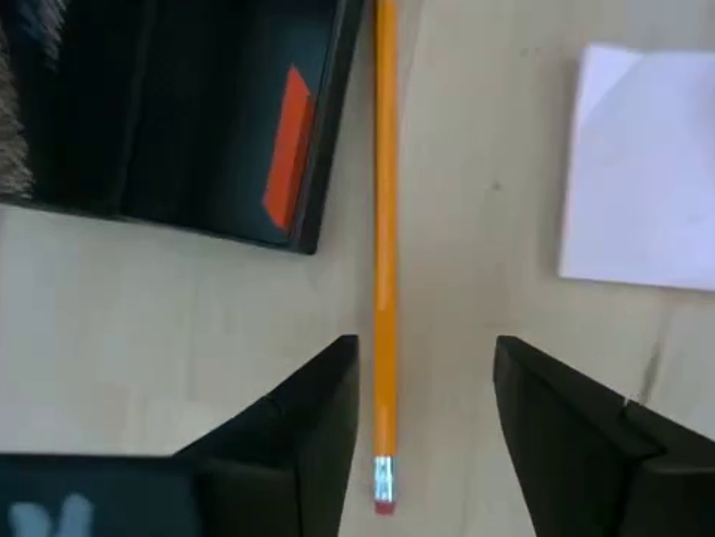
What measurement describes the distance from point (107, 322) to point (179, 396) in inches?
1.47

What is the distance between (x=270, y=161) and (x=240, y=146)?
0.012 meters

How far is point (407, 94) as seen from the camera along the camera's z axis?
0.555 ft

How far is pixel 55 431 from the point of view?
0.579 feet

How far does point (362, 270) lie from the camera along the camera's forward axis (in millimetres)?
169

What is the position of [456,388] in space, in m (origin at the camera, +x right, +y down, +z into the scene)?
(0.034, 0.041, 0.164)

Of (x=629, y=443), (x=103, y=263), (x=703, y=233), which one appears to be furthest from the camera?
(x=103, y=263)

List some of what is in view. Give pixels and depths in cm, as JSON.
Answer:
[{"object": "orange pencil", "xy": [385, 224], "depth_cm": 16.4}, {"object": "black organizer", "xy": [186, 121], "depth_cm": 16.7}]

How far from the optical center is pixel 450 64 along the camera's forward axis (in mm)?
169

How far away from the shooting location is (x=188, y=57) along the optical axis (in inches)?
6.60

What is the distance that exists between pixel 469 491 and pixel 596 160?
0.119 m

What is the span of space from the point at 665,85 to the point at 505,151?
0.178ft

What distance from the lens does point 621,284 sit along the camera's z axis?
160 millimetres

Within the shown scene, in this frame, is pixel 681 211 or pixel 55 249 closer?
pixel 681 211

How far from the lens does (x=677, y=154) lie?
0.501 feet

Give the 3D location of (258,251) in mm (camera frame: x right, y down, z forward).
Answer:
(-35, -6, 172)

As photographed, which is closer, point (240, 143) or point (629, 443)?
point (629, 443)

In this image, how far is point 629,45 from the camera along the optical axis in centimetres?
16.3
